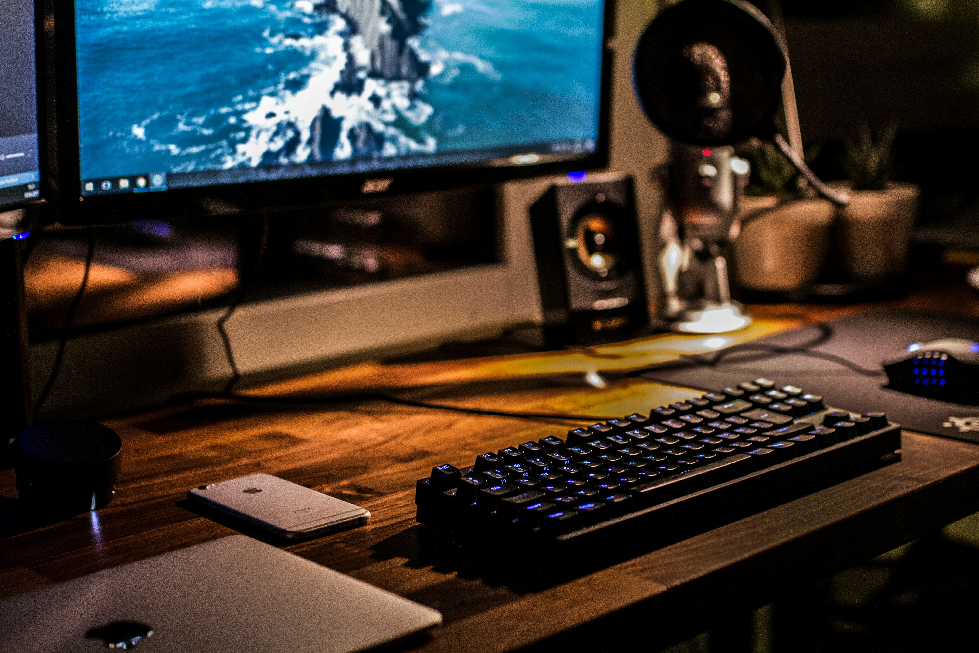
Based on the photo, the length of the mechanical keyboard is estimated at 31.4 centimeters.
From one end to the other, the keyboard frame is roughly 30.3 centimeters.
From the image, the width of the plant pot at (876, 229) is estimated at 8.8 centimeters.
